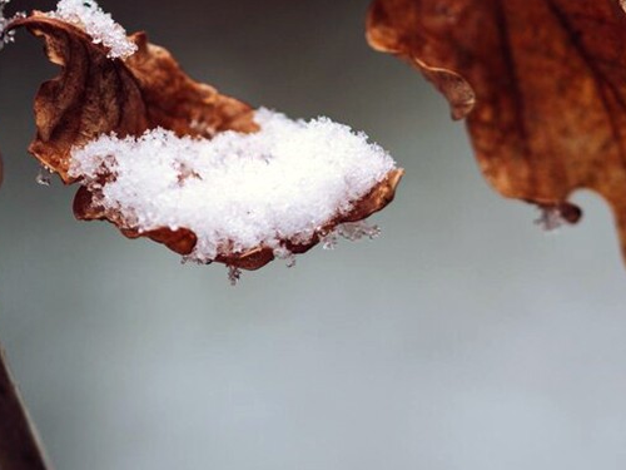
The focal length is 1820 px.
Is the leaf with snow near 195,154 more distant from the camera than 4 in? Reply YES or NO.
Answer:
YES.
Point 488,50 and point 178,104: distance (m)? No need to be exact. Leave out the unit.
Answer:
0.05
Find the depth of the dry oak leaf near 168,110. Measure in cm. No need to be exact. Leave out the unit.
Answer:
25
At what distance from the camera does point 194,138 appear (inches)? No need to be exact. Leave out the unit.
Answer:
10
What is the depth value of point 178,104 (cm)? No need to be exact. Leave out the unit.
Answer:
25
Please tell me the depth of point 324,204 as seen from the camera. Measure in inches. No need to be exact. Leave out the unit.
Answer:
9
